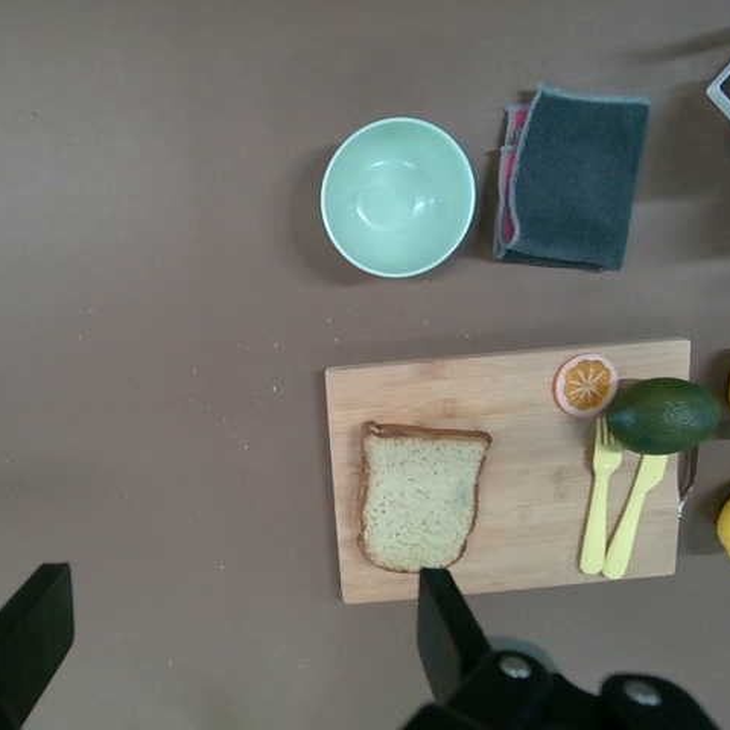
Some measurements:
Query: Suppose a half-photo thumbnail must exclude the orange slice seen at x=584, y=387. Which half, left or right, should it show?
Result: left
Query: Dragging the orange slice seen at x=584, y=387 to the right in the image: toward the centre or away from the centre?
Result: away from the centre
